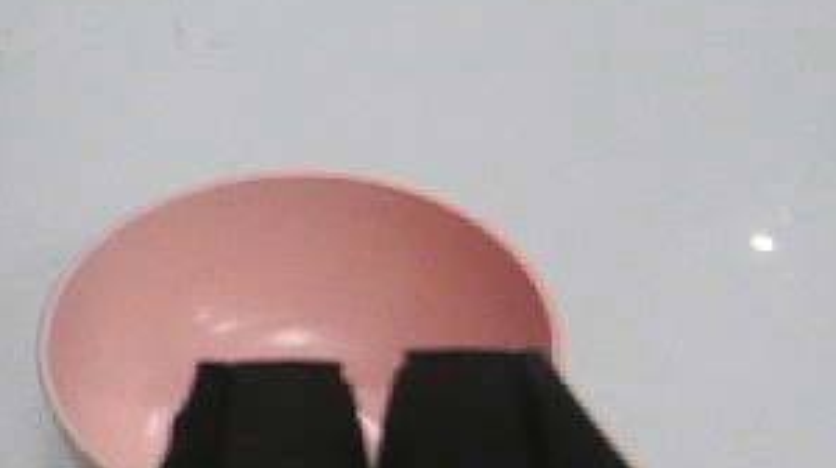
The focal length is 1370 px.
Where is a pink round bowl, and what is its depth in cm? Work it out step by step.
Position in the image: (333, 268)
Endpoints: (44, 374), (521, 261)
Size in the image = sqrt((521 - 44)**2 + (374 - 261)**2) = 490 px
Physical size ~ 13.4 cm
Depth = focal length * physical size / size in the image = 1370 * 13.4 / 490 = 37.5 cm
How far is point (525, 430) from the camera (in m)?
0.10
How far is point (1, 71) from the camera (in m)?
0.57
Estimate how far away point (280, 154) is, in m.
0.53
